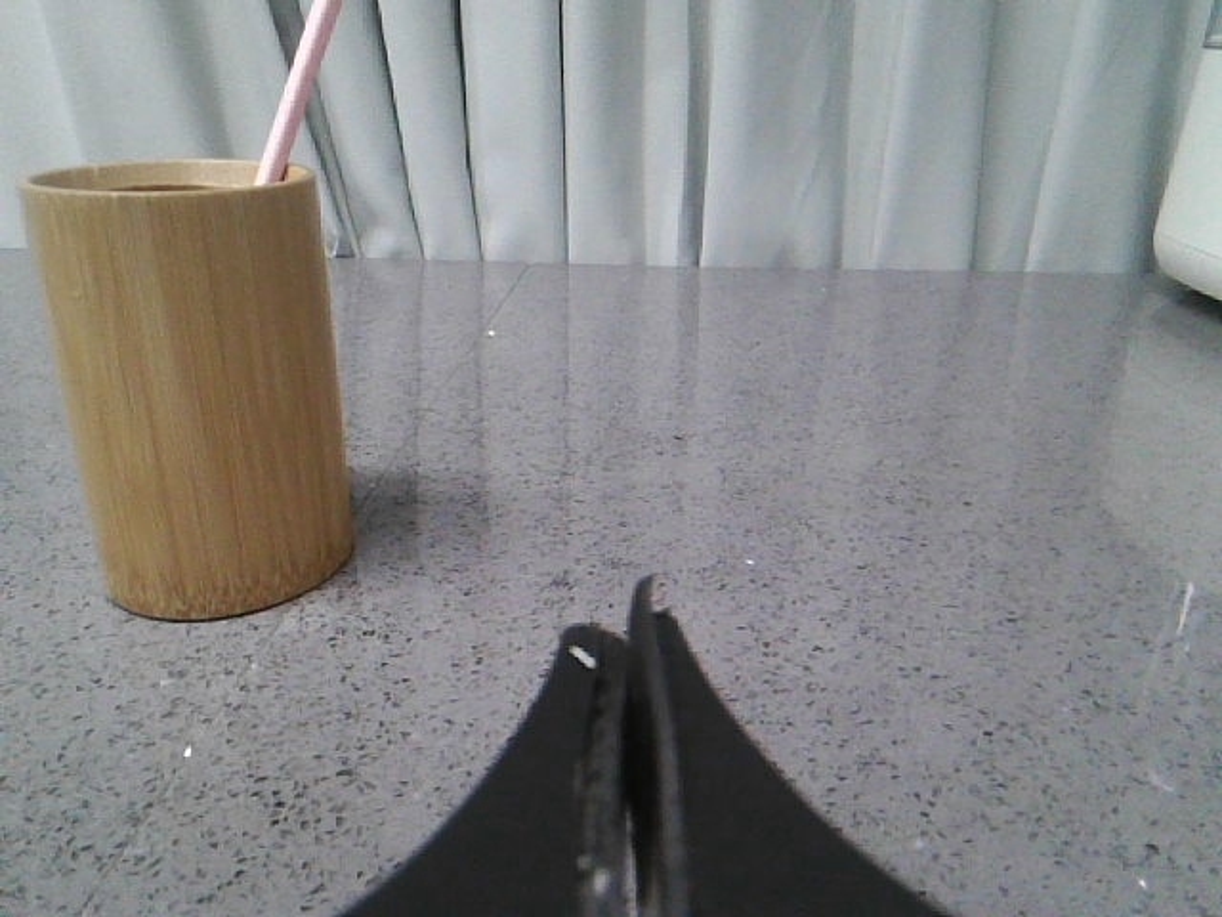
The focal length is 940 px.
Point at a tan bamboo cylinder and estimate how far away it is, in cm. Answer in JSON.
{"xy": [184, 272], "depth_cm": 25.4}
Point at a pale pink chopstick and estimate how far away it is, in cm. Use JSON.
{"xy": [287, 123], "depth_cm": 30.4}
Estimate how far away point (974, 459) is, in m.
0.411
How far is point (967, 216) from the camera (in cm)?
73.4
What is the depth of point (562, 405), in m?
0.471
